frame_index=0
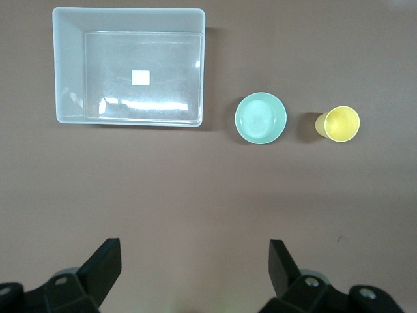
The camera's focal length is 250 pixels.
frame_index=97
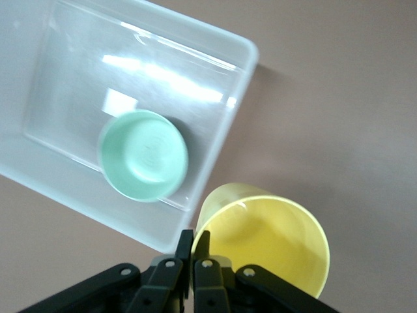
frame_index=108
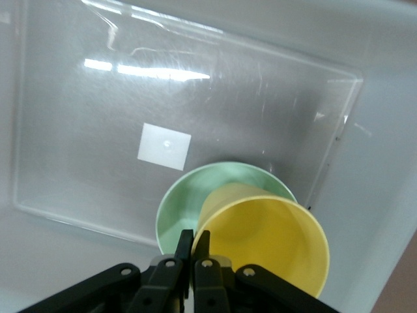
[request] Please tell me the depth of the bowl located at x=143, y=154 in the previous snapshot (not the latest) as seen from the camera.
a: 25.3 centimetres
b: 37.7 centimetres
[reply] b
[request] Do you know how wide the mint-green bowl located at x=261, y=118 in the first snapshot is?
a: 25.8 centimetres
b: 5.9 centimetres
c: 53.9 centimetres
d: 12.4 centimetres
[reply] d
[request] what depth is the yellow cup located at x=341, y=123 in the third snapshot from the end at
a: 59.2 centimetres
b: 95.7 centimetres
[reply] a
